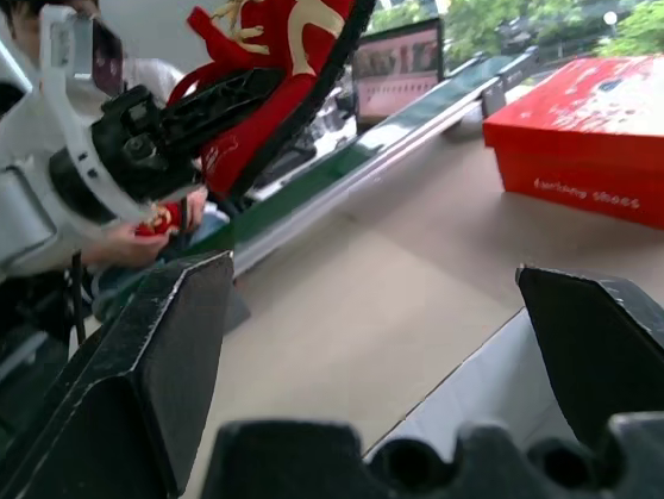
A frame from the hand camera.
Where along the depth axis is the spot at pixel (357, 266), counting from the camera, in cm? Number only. 50.6
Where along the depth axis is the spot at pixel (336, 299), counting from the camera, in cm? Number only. 47.3
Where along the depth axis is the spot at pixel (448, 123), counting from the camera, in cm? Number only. 59.2
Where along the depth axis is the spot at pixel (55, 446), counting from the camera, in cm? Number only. 5.5
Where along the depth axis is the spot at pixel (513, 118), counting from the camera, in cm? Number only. 45.7
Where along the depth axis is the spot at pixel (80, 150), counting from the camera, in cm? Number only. 23.0
